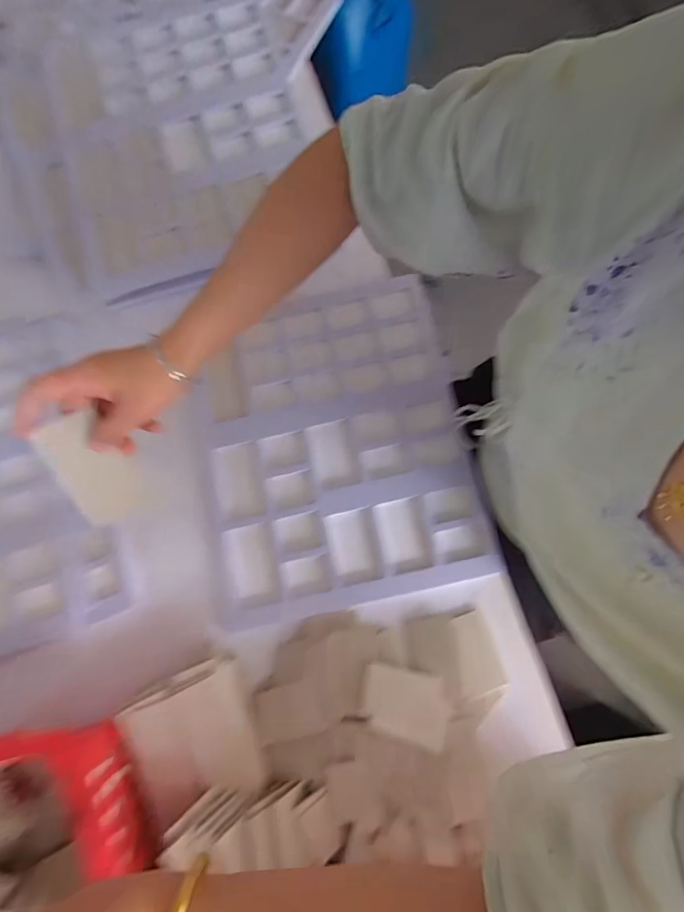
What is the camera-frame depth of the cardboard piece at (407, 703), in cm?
48.8
